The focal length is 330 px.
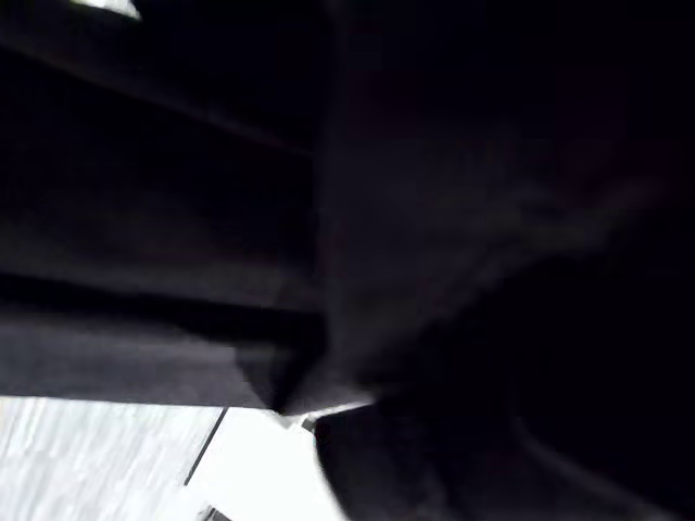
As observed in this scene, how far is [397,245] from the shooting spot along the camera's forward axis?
6.7cm

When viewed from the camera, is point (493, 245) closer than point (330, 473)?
Yes

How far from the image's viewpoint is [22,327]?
73 millimetres

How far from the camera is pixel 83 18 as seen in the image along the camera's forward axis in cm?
6.8

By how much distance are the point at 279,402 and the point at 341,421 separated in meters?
0.02

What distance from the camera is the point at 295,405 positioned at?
0.09m

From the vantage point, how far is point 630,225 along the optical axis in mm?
57

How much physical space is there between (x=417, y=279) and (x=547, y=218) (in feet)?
0.09

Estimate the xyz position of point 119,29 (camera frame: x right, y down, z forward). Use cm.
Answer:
(-5.0, -5.2, 7.0)

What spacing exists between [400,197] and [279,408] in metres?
0.07

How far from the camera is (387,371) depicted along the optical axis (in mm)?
84

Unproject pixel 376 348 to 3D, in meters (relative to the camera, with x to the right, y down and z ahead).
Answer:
(0.005, 0.020, 0.082)

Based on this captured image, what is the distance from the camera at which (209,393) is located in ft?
0.29

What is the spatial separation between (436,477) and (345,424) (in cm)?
2.9

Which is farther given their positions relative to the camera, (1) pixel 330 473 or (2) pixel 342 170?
(1) pixel 330 473

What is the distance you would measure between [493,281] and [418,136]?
33 mm

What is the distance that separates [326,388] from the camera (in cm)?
8.9

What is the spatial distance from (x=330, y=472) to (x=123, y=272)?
0.07 m

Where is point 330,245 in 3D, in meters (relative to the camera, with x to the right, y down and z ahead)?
(-0.005, -0.006, 0.073)

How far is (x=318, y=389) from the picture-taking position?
3.52 inches
